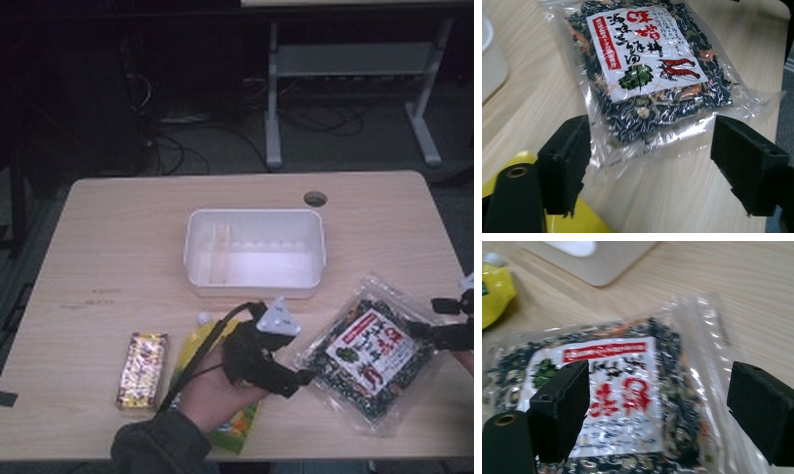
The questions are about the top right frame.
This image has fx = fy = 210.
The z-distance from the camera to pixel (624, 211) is 16.3cm.
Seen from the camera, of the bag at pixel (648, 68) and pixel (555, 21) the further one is pixel (555, 21).
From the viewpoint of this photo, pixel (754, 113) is 21.7cm away.
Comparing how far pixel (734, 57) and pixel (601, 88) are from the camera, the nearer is pixel (601, 88).
